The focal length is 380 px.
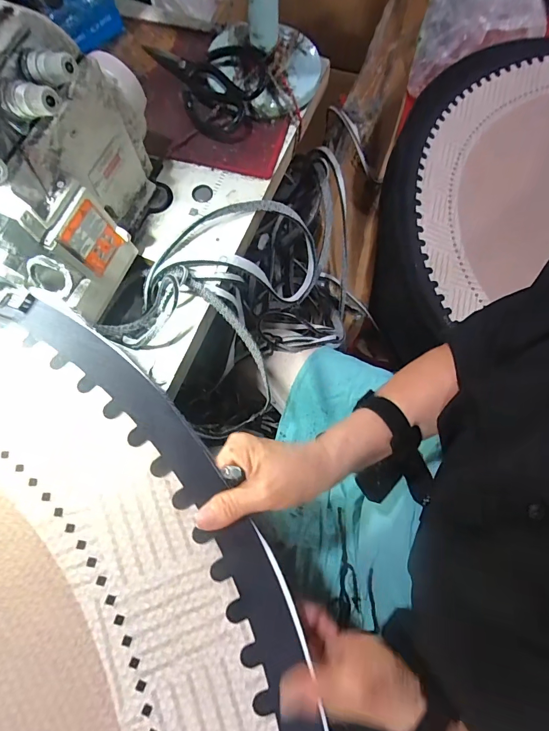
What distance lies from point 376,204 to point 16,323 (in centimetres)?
78.1

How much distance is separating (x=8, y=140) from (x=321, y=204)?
1.534ft

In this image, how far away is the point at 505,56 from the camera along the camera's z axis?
902 mm

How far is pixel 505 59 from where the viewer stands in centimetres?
90.0

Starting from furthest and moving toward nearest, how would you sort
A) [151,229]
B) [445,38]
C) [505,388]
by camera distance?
1. [445,38]
2. [151,229]
3. [505,388]

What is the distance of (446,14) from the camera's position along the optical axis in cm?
129.3

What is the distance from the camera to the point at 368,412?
354 millimetres

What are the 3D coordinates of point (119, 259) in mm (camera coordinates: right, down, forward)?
(-175, -120, 434)

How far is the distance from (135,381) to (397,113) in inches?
43.19

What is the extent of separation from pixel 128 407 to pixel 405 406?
0.811 ft

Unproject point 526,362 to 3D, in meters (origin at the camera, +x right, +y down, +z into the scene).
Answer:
(0.174, -0.002, 0.266)

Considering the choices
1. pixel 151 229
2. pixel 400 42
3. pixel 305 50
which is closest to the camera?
pixel 151 229

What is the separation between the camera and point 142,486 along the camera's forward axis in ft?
0.98

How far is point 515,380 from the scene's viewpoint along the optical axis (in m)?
0.27

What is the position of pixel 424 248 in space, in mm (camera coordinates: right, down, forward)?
(304, -237, 778)

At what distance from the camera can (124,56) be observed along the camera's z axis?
0.56 m

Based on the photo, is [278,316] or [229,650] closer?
[229,650]

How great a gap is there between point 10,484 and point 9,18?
13.52 inches

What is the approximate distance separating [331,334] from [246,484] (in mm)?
425

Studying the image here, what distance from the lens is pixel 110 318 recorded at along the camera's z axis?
479 millimetres

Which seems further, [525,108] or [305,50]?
[525,108]

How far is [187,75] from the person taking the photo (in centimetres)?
52.5

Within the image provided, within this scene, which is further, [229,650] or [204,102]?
[204,102]
